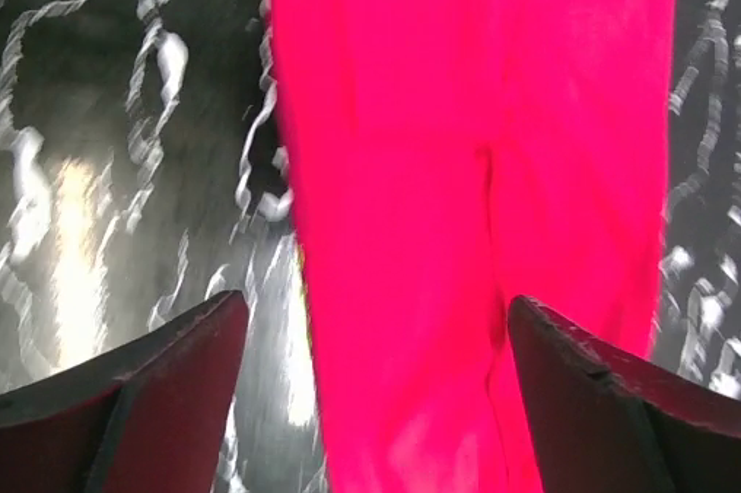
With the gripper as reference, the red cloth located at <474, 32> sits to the right.
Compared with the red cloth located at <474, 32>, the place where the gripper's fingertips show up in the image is lower.
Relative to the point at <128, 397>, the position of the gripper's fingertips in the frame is higher.
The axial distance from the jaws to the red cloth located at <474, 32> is 17.1 centimeters.
